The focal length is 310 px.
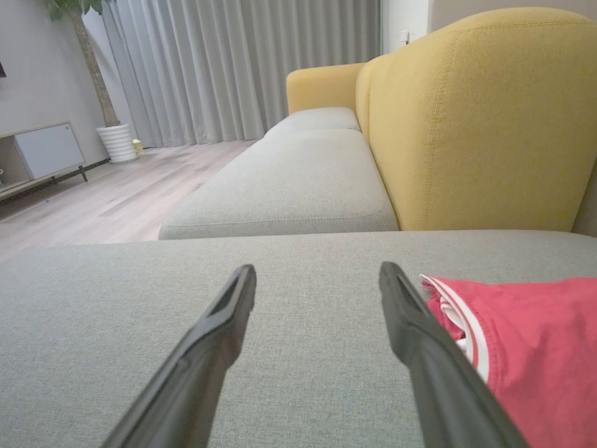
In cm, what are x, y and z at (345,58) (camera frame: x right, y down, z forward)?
(51.8, -181.2, 346.6)

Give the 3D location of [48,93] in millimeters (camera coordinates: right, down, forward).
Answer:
(-2220, -1158, 2835)

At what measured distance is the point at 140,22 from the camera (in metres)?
3.568

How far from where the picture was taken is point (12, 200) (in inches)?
98.26

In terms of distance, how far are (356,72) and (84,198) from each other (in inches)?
91.62

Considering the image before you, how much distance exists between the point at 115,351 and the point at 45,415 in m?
0.071

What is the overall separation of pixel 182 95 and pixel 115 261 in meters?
3.869

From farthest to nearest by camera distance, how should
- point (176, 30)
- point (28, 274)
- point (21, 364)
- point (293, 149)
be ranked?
1. point (176, 30)
2. point (293, 149)
3. point (28, 274)
4. point (21, 364)

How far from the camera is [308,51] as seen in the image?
11.413ft

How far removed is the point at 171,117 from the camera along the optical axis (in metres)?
3.954

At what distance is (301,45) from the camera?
346.8cm

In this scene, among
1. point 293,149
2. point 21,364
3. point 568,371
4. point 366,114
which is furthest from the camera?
point 366,114

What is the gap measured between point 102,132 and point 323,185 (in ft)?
10.981

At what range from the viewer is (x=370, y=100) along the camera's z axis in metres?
1.453

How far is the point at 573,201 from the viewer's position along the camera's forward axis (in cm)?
52.1

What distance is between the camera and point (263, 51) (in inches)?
139.39

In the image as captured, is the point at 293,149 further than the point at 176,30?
No

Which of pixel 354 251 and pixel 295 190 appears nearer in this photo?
pixel 354 251

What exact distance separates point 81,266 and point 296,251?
34.0 centimetres

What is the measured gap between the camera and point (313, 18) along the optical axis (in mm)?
3354

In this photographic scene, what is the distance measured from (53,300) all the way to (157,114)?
410.9cm

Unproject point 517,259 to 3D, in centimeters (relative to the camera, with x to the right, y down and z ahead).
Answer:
(27.5, 4.4, 36.6)

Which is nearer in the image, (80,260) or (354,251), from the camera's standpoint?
(354,251)
